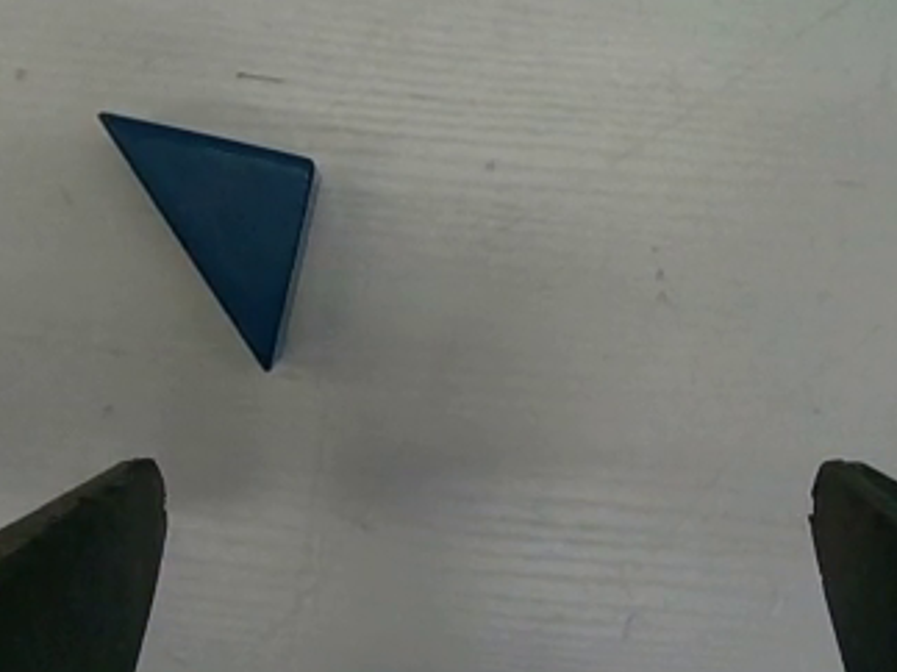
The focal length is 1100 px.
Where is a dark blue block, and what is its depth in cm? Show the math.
Pixel: (237, 201)
Endpoints: (181, 245), (309, 161)
Apparent span = √((309 − 181)² + (245 − 161)²) = 153 px
Real span ≈ 2.7 cm
Distance from the camera = focal length × real span / apparent span = 1100 × 2.7 / 153 = 19.4 cm
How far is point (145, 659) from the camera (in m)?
0.23
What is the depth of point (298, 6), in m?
0.23
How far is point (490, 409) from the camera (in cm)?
23.4
